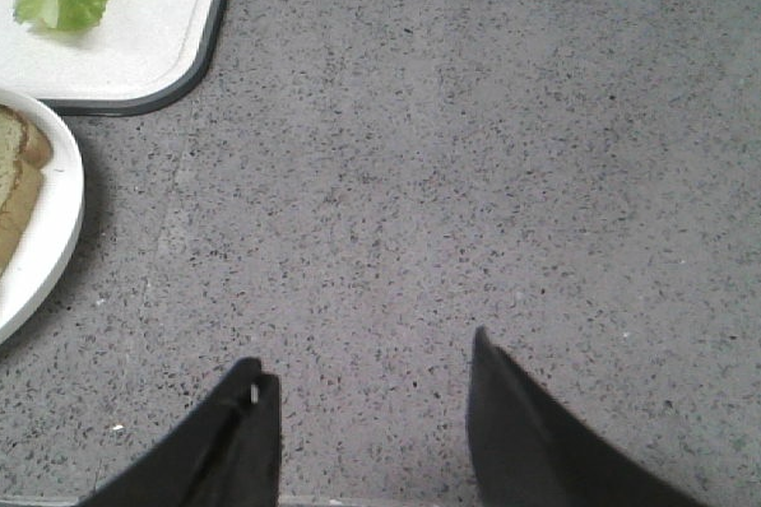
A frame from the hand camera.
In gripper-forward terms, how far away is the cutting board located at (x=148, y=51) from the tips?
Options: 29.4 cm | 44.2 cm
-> 29.4 cm
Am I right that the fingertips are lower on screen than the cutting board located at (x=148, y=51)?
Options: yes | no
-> yes
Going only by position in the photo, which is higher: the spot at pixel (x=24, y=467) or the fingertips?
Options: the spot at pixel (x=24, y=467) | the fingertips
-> the fingertips
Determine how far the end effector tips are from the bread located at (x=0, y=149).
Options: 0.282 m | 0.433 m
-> 0.282 m
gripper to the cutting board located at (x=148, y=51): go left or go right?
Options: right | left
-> left
